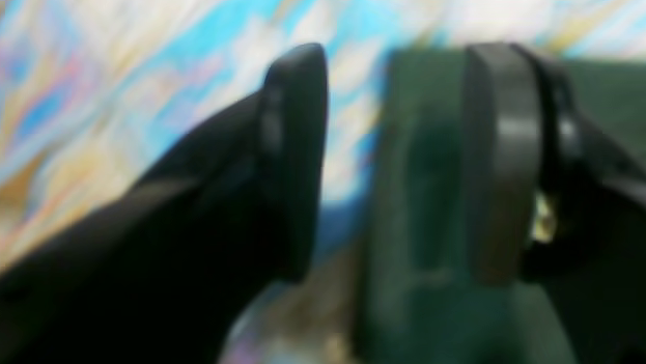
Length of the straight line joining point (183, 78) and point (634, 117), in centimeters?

about 14.7 cm

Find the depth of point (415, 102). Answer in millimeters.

about 177 mm

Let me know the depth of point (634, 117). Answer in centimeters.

about 16.4 cm

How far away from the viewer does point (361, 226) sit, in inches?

about 7.3 in

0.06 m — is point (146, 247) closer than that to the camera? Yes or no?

no

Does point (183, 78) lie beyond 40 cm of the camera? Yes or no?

no

